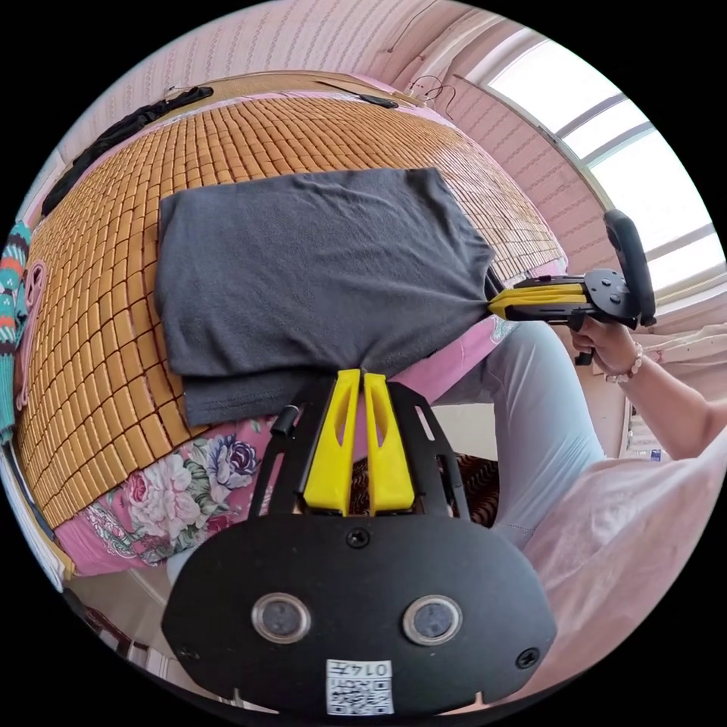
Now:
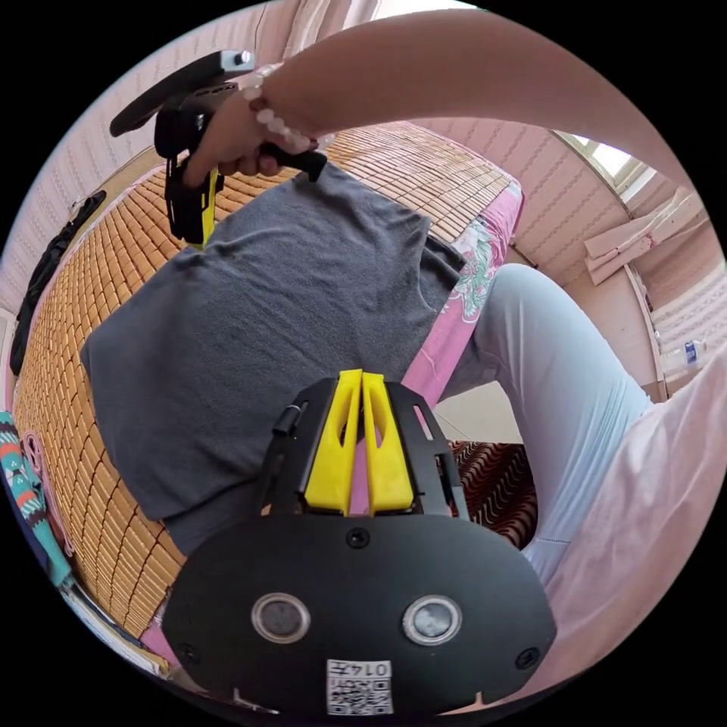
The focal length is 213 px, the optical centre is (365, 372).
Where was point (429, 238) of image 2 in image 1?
[489, 269]
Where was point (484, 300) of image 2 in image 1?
[507, 333]
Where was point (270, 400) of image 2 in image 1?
[352, 317]
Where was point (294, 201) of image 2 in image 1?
[403, 188]
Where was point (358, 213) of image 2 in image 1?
[449, 222]
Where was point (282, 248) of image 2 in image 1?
[389, 218]
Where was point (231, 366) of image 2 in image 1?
[328, 278]
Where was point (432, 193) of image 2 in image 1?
[501, 238]
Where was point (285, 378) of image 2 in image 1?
[369, 307]
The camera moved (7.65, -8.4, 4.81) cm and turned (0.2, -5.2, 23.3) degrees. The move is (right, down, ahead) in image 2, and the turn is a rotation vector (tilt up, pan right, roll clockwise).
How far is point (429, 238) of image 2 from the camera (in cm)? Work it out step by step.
Same point in image 1: (489, 269)
Lens distortion: too large to triangulate
Depth by eye ≈ 30.0 cm
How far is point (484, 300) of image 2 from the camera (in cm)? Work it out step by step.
Same point in image 1: (507, 333)
Lens distortion: too large to triangulate
Depth by eye ≈ 32.5 cm
